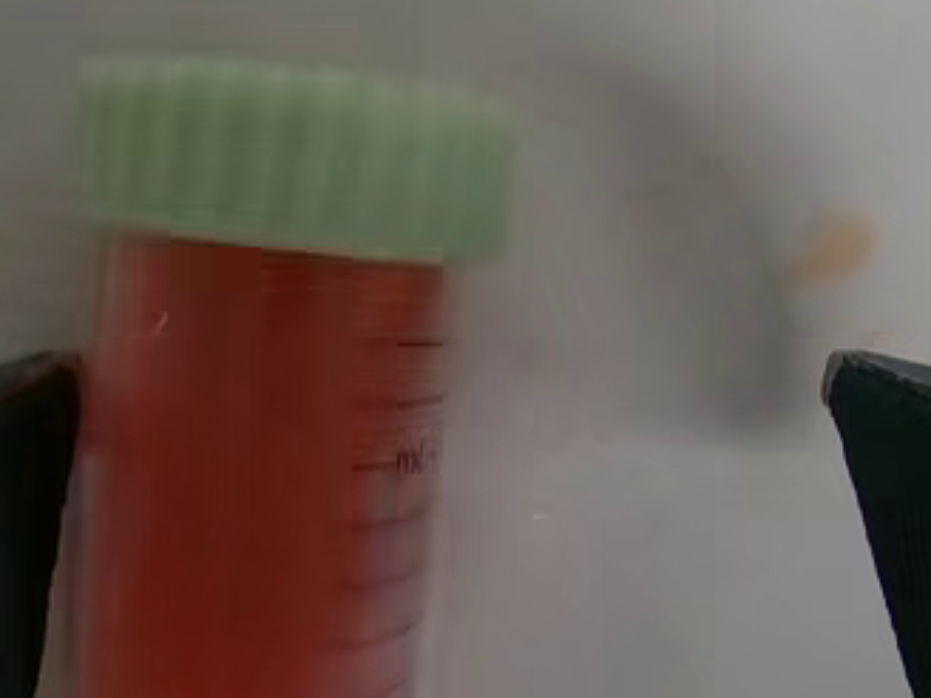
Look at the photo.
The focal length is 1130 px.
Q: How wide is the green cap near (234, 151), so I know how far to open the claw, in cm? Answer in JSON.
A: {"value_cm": 1.3}
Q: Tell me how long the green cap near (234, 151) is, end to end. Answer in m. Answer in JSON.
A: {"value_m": 0.036}
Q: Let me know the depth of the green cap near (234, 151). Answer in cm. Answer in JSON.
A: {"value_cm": 8.2}
